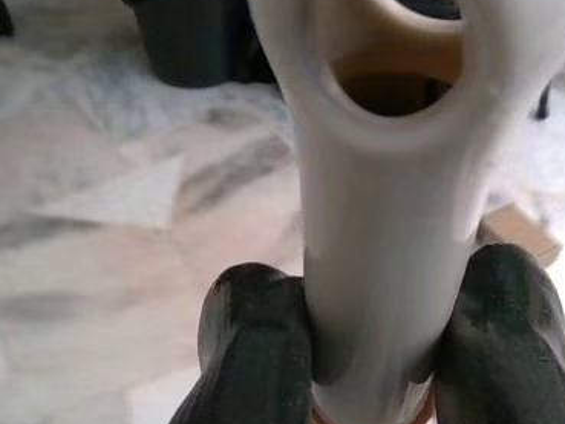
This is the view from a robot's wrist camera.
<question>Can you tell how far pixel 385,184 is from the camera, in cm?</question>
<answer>6.4 centimetres</answer>
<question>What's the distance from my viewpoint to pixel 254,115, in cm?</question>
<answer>130.9 centimetres</answer>
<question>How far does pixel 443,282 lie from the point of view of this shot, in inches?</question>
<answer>3.0 inches</answer>
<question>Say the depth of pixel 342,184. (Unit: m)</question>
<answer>0.067 metres</answer>
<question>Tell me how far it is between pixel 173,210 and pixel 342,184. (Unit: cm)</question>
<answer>106.7 centimetres</answer>
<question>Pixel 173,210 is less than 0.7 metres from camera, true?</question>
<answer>No</answer>
